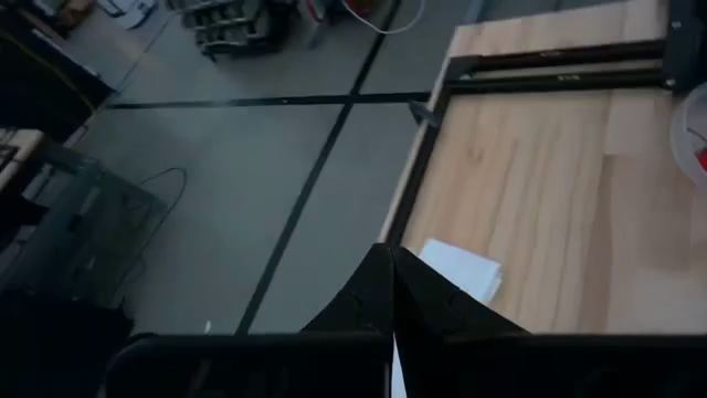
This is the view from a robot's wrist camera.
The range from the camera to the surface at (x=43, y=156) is 1.93 m.
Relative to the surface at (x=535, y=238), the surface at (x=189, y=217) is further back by 1.78 m.
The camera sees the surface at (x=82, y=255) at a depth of 2.14 m.
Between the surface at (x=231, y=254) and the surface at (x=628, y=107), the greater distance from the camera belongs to the surface at (x=231, y=254).
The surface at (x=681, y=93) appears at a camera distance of 0.48 m.
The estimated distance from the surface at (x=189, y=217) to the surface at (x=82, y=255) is 0.66 m.
